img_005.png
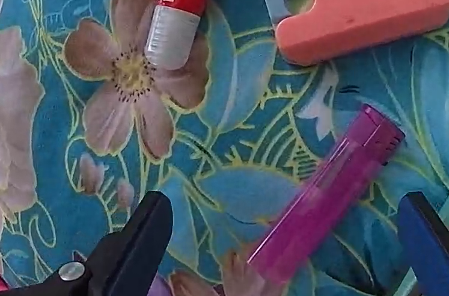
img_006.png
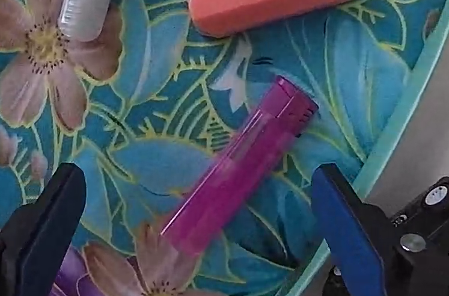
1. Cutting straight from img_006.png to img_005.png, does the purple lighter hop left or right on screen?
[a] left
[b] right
[b] right
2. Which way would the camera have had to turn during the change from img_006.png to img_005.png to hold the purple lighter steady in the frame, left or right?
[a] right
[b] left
[a] right
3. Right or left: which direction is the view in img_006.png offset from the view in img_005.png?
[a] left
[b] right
[b] right
